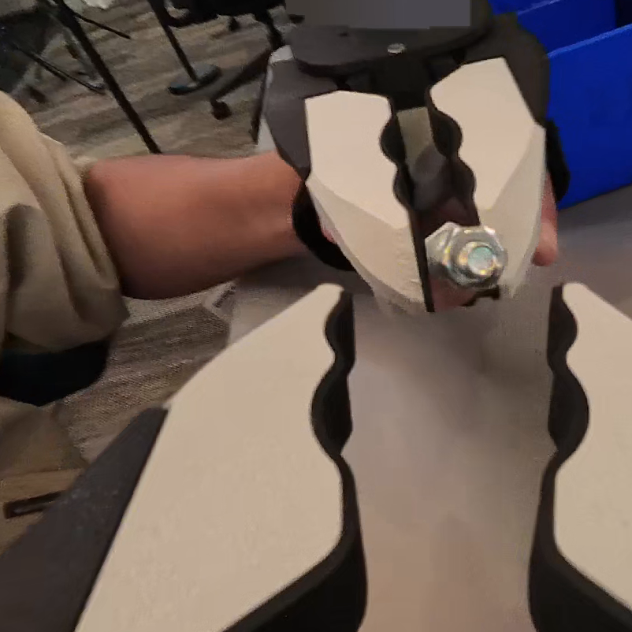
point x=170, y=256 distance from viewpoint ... 459 mm
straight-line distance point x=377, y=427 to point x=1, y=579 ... 242 mm
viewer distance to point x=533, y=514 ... 243 mm
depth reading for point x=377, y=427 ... 307 mm
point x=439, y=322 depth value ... 342 mm
